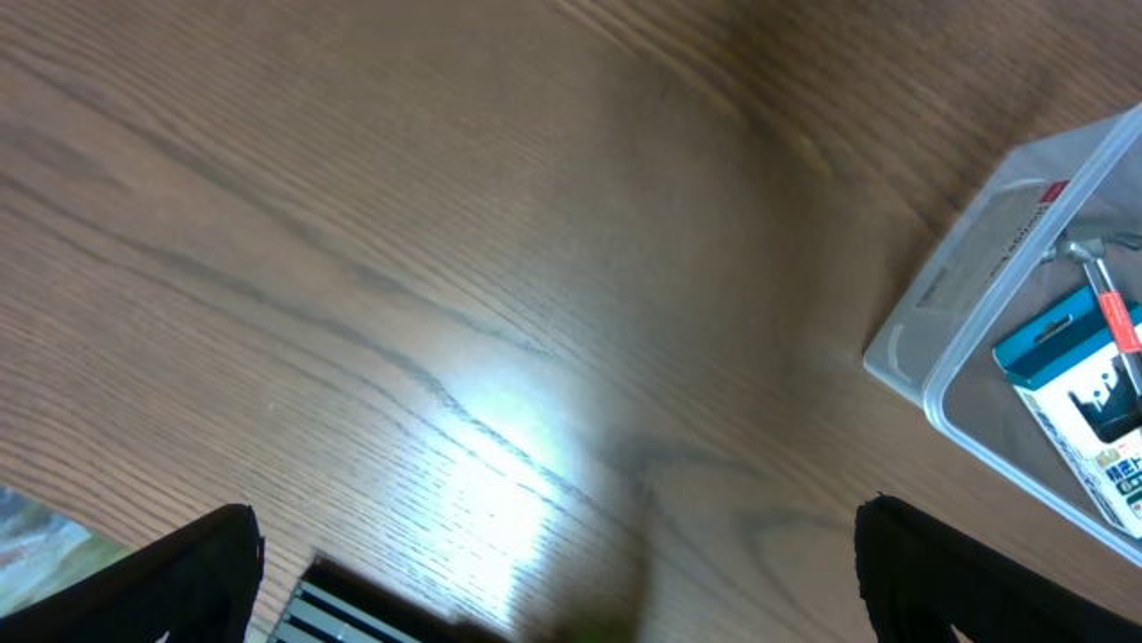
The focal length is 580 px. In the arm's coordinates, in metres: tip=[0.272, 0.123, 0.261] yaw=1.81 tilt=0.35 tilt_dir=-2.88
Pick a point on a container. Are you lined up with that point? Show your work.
Container: pixel (1064, 181)
Spot straight below the gripper: (576, 329)
Gap right in the picture ≈ 0.231 m
Gap up in the picture ≈ 0.083 m
Picture right, in the arm's axes = (cos(yaw), sin(yaw)) = (cos(1.81), sin(1.81)) = (-0.237, 0.972)
Picture up, in the arm's axes = (-sin(yaw), cos(yaw)) = (-0.972, -0.237)
Move = gap right * picture right + gap up * picture up = 0.231 * (-0.237, 0.972) + 0.083 * (-0.972, -0.237) = (-0.135, 0.205) m
Target = tip + move = (0.272, 0.123) + (-0.135, 0.205) = (0.137, 0.328) m
Length of the move = sqrt((-0.135)^2 + 0.205^2) = 0.245 m
Lined up (within 0.02 m)? 0.245 >= 0.02, so no
